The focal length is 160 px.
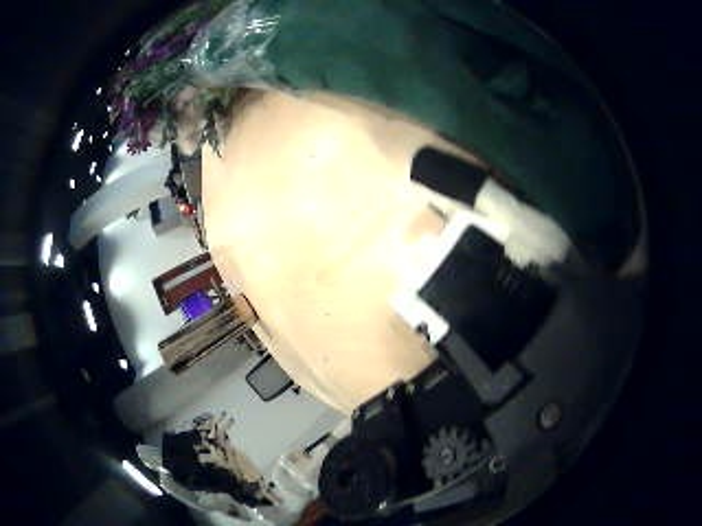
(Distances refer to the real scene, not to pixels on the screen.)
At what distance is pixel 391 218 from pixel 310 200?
0.195 feet

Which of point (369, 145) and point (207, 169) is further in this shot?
point (207, 169)

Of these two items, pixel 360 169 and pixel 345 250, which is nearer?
pixel 360 169

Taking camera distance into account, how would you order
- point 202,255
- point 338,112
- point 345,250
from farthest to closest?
point 202,255 > point 345,250 > point 338,112

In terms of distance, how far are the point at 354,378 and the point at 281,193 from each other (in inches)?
9.14

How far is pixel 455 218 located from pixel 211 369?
3049mm

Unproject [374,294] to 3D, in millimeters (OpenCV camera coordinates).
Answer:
(18, 24, 109)

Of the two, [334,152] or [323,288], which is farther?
[323,288]

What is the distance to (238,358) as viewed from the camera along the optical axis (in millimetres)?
1966

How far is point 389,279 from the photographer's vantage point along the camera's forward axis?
0.096 meters

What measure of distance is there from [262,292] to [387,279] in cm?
25.4

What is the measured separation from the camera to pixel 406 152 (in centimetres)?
6.2

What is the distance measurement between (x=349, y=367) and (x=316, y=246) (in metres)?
0.157

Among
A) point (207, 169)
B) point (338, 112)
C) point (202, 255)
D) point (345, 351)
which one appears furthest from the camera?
point (202, 255)

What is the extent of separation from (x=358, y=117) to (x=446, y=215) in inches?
2.51

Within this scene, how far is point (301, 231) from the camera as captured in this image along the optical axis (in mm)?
130

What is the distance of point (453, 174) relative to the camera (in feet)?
0.159

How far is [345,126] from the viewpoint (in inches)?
2.85

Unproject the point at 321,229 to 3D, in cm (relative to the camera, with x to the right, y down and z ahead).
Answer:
(-1.8, -2.1, 11.5)

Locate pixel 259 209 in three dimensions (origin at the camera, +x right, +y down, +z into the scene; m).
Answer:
(-0.093, -0.053, 0.161)

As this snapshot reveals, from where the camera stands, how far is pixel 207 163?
24.9cm

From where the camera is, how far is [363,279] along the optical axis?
109 millimetres

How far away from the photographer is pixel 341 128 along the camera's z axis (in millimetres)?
74
